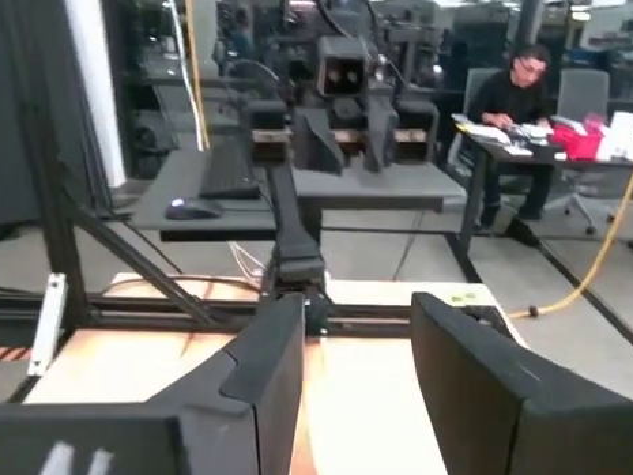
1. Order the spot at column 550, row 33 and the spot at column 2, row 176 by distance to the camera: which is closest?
The spot at column 2, row 176
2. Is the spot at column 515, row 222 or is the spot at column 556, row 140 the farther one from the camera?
The spot at column 515, row 222
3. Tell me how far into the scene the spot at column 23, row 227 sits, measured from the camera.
3.09 m
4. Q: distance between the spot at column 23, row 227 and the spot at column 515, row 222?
3.63 m
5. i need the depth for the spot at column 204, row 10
3.28 m
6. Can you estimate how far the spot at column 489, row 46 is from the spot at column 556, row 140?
1.63 m
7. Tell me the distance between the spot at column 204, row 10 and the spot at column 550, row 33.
2.82 m
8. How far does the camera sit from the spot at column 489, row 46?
3.66 m
